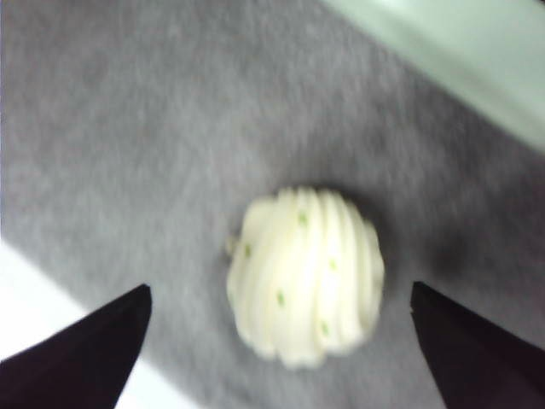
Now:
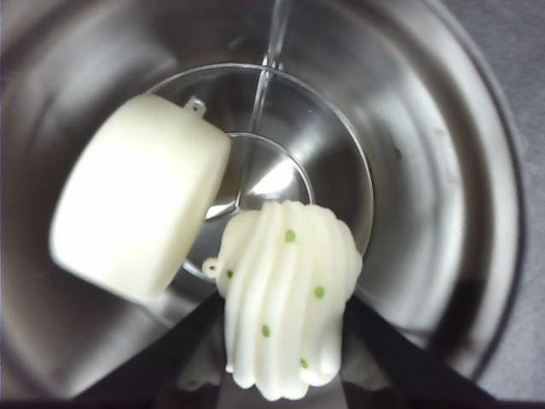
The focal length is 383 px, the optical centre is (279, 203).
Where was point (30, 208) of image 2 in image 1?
out of view
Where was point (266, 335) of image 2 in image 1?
moved
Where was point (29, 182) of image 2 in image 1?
out of view
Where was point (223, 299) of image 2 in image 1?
on the gripper
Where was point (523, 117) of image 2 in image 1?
out of view
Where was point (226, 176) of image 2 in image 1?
out of view
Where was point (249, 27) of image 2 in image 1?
out of view
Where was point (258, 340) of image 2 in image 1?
moved
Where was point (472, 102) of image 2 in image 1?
out of view
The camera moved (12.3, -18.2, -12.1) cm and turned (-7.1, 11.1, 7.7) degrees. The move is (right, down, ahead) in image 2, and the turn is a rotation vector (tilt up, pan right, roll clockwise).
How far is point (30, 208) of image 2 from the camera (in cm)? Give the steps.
Same point in image 1: out of view, so can't triangulate
Estimated depth ≈ 11.1 cm
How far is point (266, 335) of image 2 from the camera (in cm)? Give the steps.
Same point in image 1: it moved, so can't triangulate
Estimated depth ≈ 9.7 cm
